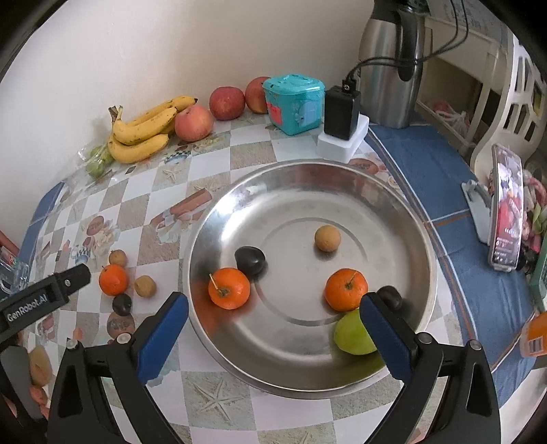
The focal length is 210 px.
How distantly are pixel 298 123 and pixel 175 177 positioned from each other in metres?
0.209

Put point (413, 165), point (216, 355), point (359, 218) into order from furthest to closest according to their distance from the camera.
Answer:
point (413, 165) → point (359, 218) → point (216, 355)

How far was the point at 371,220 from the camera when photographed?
0.703 feet

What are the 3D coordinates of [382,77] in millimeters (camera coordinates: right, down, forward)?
(197, -283, 256)

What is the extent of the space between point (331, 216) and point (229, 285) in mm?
132

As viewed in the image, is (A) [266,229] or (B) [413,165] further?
(B) [413,165]

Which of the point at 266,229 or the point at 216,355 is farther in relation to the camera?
the point at 266,229

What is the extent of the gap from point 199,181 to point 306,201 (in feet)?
0.507

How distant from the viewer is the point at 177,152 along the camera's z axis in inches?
13.07

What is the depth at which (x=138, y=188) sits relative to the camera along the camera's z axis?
29.8 cm

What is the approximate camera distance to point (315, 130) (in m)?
0.318

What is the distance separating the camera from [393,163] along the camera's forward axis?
0.859 ft

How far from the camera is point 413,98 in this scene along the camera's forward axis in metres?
0.265

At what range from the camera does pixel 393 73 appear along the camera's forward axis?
0.790ft

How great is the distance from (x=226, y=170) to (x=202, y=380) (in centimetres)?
26.1

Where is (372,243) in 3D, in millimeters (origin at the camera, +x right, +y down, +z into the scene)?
(105, 9, 203)

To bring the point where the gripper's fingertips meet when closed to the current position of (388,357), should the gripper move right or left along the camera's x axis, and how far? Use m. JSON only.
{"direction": "right", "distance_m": 0.049}

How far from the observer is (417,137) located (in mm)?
296

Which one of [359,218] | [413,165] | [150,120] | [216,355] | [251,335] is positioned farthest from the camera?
[150,120]

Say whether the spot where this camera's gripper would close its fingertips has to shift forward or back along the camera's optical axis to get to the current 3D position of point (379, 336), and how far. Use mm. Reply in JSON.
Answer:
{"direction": "back", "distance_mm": 50}

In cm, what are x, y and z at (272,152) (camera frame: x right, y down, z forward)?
(0.0, -12.3, 29.5)

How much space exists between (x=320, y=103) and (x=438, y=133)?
284 mm

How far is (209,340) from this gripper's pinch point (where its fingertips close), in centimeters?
7.0

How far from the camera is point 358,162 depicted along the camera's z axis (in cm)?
26.9

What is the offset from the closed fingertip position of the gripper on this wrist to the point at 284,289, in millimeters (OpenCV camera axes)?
(10, 15, 63)

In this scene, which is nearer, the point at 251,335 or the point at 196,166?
the point at 251,335

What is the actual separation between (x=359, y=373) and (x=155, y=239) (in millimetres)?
265
